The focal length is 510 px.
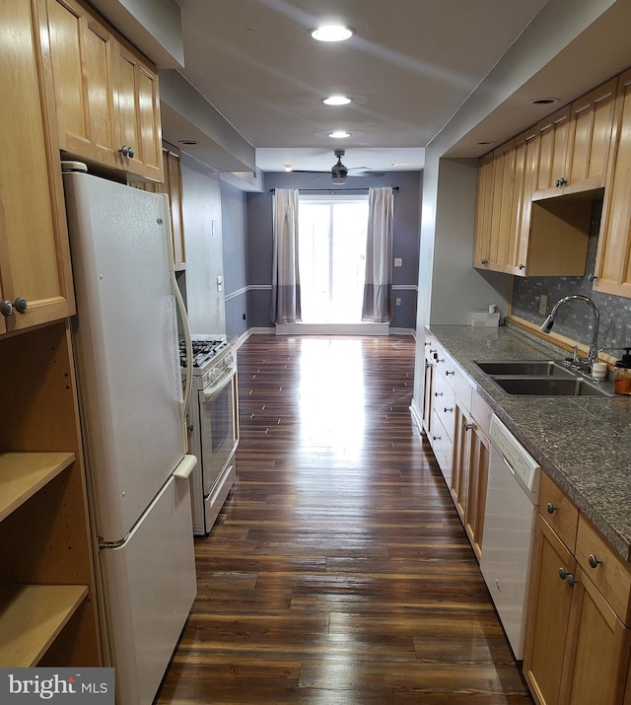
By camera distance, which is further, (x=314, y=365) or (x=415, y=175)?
(x=415, y=175)

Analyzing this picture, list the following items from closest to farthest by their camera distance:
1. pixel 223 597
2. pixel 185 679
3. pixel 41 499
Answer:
pixel 41 499
pixel 185 679
pixel 223 597

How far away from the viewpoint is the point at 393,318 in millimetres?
8742

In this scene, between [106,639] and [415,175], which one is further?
[415,175]

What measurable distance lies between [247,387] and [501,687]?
4.17m

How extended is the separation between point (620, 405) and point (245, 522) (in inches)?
80.4

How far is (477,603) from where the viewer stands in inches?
90.5

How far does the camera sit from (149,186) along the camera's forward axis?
2.89 meters

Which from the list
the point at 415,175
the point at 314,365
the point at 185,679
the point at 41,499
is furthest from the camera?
the point at 415,175

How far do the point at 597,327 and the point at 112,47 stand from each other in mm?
2286

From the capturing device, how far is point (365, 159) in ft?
22.2

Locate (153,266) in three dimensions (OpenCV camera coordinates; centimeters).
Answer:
(-54, -29, 170)

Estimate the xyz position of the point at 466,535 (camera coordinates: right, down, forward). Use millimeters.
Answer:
(829, 1004, 2803)

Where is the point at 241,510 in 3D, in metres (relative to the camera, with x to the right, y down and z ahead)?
(-0.45, 0.96, 3.13)

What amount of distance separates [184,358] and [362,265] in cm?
640

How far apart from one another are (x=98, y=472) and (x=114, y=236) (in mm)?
669

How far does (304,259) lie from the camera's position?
8.82 m

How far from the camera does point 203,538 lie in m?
2.82

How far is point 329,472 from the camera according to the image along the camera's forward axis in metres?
3.64

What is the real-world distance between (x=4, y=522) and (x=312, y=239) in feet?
25.3

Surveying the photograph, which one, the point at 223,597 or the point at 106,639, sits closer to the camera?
the point at 106,639

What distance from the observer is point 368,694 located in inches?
72.2

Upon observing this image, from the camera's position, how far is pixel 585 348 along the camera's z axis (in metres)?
2.79
